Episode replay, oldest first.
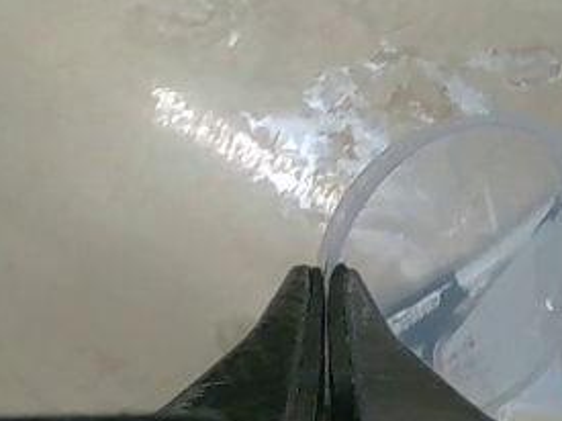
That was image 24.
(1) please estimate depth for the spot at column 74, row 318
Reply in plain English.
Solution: 35.3 cm or so.
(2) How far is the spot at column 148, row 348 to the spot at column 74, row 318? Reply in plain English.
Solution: They're about 3.7 cm apart.
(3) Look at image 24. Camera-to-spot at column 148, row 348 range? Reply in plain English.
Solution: I'd estimate 34.1 cm.
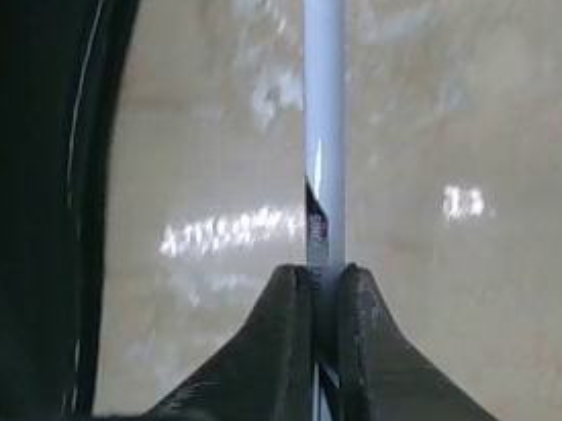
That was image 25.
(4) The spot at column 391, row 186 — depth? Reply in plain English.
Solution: 23.9 cm or so.
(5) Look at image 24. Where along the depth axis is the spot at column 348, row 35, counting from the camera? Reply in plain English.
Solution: About 28.4 cm from the camera.
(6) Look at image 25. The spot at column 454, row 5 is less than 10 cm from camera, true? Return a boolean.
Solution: false
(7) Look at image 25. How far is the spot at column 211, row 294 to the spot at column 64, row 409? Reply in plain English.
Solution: Approximately 7.5 cm.
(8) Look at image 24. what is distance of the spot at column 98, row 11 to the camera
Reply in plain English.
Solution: Looks like 32.1 cm.
